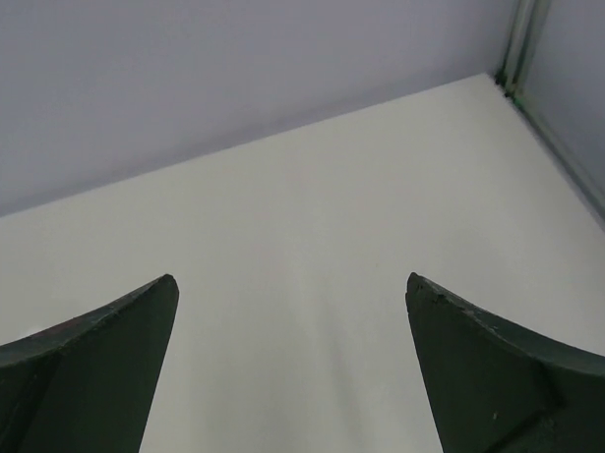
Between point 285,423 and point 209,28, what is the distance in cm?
43.4

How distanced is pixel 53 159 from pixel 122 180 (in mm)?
95

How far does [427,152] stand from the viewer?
1.667 ft

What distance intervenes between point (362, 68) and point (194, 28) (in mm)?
224

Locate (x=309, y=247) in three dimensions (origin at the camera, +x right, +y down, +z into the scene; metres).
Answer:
(0.008, 0.025, 0.464)

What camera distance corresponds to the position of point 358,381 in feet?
1.211

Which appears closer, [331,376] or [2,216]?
[331,376]

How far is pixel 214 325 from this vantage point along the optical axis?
432 mm

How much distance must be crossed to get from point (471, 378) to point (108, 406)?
0.296ft

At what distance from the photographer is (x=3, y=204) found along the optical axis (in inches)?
23.67

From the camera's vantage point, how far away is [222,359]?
409 mm

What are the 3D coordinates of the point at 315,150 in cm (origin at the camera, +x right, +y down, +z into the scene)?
(1.8, -10.8, 55.0)

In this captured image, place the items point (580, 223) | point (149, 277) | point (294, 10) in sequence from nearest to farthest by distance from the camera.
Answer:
point (580, 223)
point (294, 10)
point (149, 277)

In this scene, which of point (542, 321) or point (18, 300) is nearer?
point (542, 321)

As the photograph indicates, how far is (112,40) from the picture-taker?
17.12 inches

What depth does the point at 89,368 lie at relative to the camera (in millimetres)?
84

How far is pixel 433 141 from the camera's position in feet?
1.692

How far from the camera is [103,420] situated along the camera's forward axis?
0.299 ft

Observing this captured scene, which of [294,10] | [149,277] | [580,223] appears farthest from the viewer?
[149,277]

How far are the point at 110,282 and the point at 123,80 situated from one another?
10.12 inches

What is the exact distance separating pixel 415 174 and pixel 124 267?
0.398 meters

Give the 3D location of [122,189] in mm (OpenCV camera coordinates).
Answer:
(-278, -58, 592)

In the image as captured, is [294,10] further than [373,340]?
Yes
